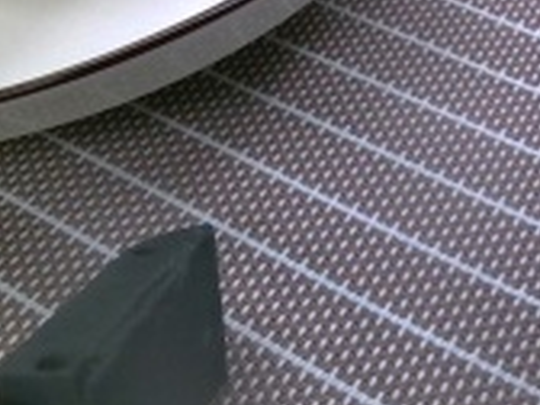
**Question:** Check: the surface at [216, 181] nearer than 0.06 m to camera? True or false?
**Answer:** False.

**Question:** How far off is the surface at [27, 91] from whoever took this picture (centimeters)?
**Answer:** 9.6 cm.

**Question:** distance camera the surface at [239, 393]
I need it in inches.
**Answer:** 4.1 in.

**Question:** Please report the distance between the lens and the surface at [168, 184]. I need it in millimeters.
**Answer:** 126 mm.

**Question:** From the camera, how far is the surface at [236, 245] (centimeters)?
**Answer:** 11.7 cm.

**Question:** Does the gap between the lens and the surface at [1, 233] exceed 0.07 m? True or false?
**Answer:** True.

